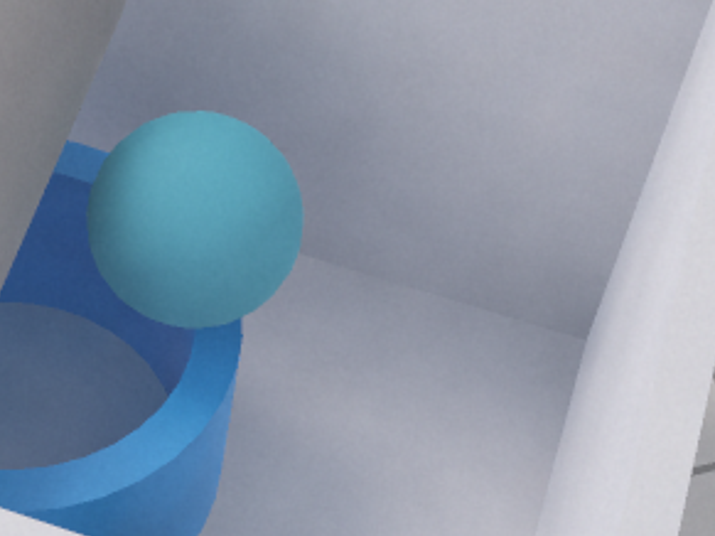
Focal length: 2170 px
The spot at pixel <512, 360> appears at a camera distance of 50.4 centimeters.
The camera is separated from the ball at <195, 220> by 40.6 centimeters.
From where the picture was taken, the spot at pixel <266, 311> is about 50.3 centimeters away.
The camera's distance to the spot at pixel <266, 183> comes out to 41.3 centimeters.
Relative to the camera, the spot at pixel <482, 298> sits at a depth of 50.9 centimeters.
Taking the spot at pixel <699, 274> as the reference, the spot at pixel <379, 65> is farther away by 15.3 centimeters.
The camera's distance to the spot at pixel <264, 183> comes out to 41.3 centimeters.
